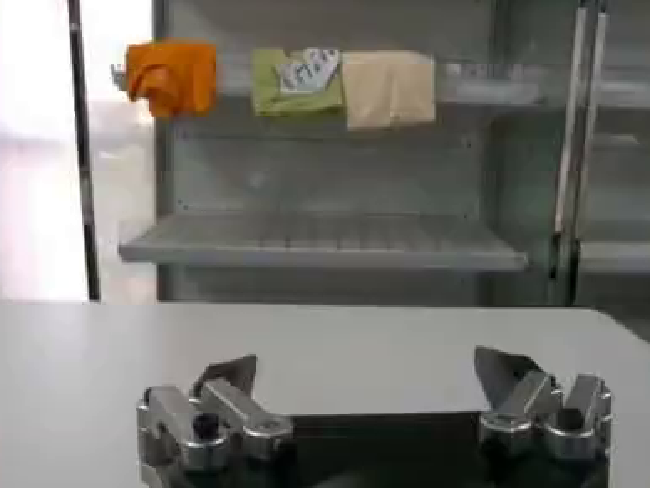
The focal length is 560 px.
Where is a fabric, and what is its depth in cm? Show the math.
Pixel: (170, 66)
Endpoints: (126, 79), (215, 79)
Span in pixels = 215 − 126 = 89 px
Physical span ≈ 18.3 cm
Distance from the camera = focal length × physical span ÷ span in pixels = 560 × 18.3 ÷ 89 = 115.1 cm
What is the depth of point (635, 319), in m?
1.662
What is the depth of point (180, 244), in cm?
122.8
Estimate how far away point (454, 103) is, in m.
1.188
